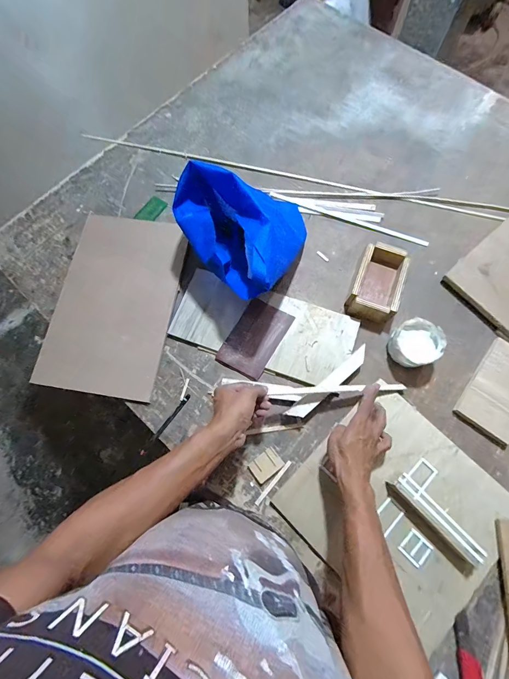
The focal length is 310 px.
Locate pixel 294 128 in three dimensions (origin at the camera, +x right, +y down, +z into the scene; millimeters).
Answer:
(101, -538, 800)

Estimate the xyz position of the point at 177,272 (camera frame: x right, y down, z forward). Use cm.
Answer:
(-17.0, -14.9, 69.4)

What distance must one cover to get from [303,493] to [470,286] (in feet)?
1.787

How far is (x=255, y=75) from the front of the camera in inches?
33.95

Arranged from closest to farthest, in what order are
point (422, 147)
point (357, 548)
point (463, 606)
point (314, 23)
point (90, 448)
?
point (357, 548) < point (463, 606) < point (422, 147) < point (314, 23) < point (90, 448)

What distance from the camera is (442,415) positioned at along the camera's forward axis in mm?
604

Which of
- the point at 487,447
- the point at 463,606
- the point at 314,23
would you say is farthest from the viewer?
the point at 314,23

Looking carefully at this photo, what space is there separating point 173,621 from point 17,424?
1.589 meters

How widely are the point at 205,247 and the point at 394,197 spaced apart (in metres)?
0.492

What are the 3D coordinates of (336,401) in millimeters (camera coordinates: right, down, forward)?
(161, 121, 616)

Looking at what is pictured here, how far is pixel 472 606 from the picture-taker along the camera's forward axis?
0.511 meters

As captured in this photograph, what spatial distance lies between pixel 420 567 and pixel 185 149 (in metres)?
1.013

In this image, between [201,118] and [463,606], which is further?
[201,118]

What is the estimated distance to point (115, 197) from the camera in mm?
761

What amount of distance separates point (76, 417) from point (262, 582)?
1384 mm

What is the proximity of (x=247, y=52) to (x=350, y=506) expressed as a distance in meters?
1.159

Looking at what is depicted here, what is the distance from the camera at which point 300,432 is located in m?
0.599

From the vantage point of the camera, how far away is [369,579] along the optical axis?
0.366 meters

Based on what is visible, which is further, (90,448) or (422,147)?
(90,448)

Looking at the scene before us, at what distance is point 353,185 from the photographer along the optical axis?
0.760m

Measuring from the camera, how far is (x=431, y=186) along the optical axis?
75.0 centimetres

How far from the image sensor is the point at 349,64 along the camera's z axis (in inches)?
34.74

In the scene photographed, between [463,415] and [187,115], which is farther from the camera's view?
[187,115]
